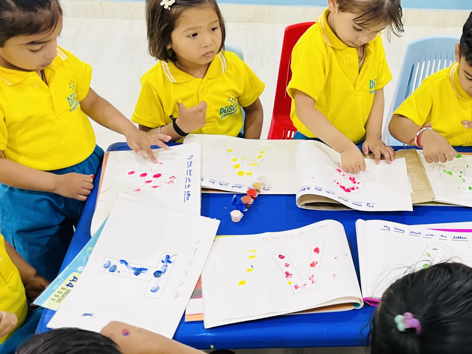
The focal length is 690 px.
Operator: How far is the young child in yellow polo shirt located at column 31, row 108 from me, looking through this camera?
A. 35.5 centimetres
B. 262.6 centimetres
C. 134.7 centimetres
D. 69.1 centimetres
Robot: C
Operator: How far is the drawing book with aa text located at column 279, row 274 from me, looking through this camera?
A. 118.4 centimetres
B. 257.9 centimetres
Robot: A
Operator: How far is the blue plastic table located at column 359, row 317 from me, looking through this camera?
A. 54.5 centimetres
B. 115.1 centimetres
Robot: B
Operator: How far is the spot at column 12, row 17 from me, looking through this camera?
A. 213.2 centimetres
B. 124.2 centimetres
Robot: B
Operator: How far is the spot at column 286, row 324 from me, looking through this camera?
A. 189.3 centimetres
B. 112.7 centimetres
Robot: B
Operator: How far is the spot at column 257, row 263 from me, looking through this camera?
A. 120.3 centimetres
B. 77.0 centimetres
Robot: A
